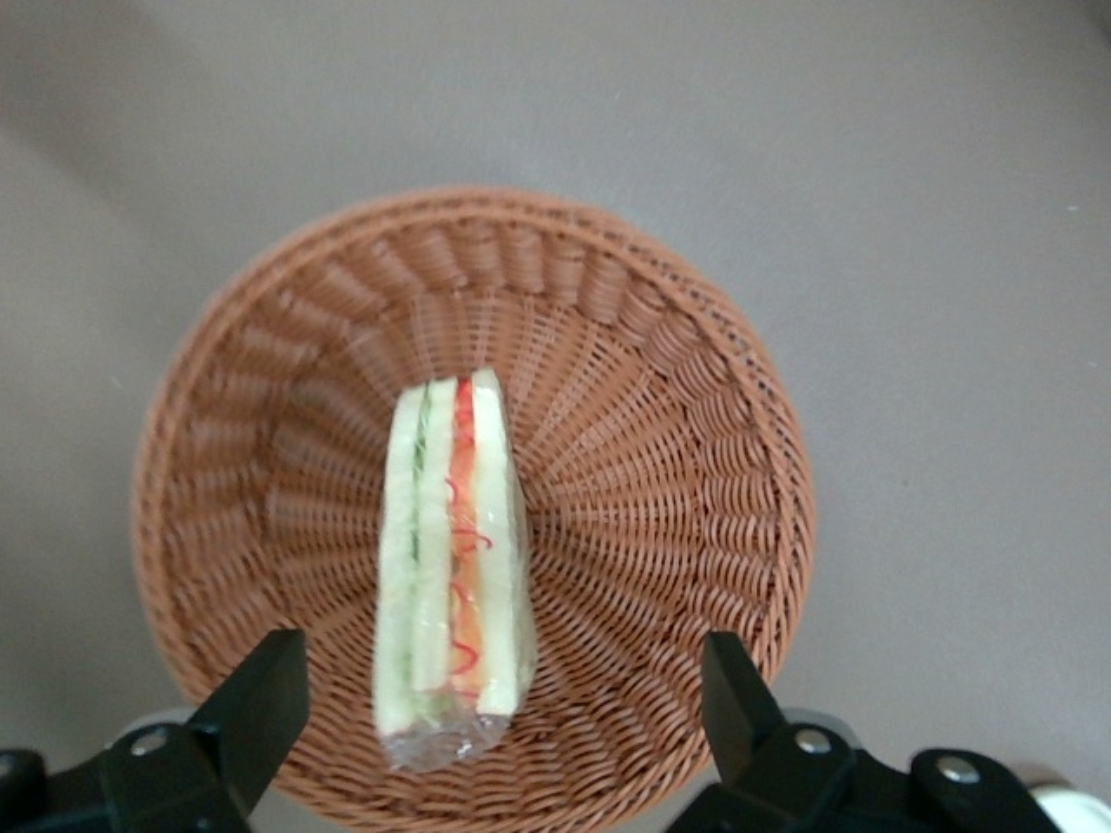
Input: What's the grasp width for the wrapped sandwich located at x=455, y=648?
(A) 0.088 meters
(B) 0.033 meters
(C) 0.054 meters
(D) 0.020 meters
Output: (C) 0.054 meters
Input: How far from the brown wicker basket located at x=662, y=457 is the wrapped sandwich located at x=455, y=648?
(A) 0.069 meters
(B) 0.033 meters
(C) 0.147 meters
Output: (C) 0.147 meters
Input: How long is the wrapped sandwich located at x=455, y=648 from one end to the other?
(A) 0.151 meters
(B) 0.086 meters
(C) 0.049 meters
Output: (A) 0.151 meters
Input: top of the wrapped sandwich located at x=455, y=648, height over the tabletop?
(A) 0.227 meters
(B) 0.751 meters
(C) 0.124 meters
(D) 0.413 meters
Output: (C) 0.124 meters
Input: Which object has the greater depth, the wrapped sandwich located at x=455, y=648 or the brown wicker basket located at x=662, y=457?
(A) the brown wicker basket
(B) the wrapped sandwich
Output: (A) the brown wicker basket
